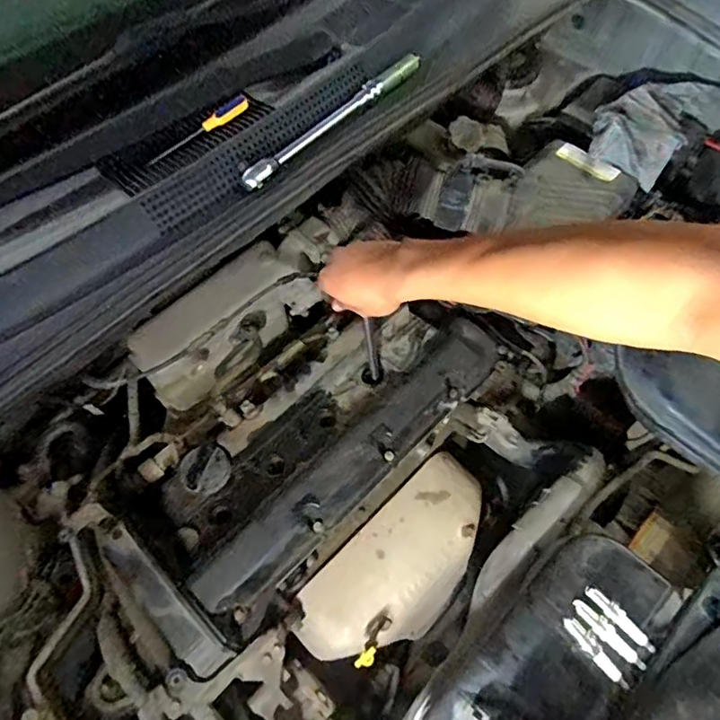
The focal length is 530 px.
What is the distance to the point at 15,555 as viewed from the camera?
29.32 inches

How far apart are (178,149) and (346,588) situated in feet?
1.862

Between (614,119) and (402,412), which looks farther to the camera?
(614,119)

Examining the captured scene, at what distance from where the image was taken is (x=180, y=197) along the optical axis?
0.591 meters

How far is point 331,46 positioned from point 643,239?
50.5 centimetres

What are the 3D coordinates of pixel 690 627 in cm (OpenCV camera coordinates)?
(30.2, 24.5, 48.6)

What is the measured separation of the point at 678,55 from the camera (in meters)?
0.831

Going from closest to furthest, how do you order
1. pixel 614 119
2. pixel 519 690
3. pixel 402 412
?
pixel 519 690
pixel 402 412
pixel 614 119

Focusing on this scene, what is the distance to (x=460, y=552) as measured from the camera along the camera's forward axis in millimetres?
722

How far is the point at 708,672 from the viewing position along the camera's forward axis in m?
0.469

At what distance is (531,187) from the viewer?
0.772m

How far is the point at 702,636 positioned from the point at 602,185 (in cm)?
61.4

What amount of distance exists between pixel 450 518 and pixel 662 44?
31.48 inches

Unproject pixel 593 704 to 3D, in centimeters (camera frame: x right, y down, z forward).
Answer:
(20.2, 29.7, 45.9)

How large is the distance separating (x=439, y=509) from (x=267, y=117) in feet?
1.827

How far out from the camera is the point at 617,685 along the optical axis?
1.521ft

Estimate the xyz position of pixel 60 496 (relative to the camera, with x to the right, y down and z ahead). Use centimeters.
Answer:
(-43.9, 20.1, 77.9)

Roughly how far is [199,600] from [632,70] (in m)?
1.031

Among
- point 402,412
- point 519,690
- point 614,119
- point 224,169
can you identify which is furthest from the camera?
point 614,119

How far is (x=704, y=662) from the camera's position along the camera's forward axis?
1.552ft

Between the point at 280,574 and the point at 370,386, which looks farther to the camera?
the point at 370,386

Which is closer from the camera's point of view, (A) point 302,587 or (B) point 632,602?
(B) point 632,602

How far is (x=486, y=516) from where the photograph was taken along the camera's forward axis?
972 mm
